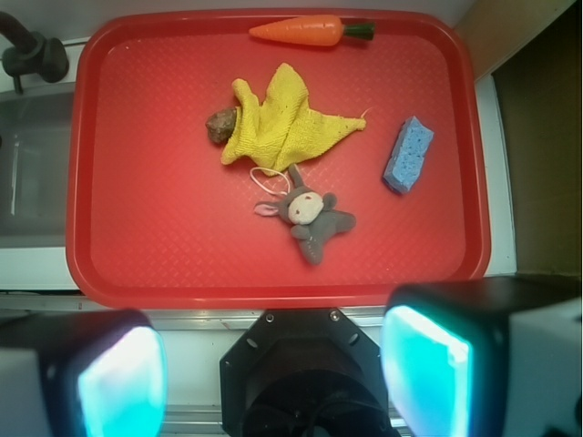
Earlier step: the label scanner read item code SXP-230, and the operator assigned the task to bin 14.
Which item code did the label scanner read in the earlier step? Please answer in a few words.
Item code SXP-230.
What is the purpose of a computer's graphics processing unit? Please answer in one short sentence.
A graphics processing unit performs many calculations in parallel, chiefly to render images.
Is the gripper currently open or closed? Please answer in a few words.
The gripper is open.
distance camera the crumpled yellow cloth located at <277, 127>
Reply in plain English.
27.7 centimeters or so.
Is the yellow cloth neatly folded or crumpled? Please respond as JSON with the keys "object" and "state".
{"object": "yellow cloth", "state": "crumpled"}
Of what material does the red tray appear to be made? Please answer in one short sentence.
The red tray appears to be made of plastic.
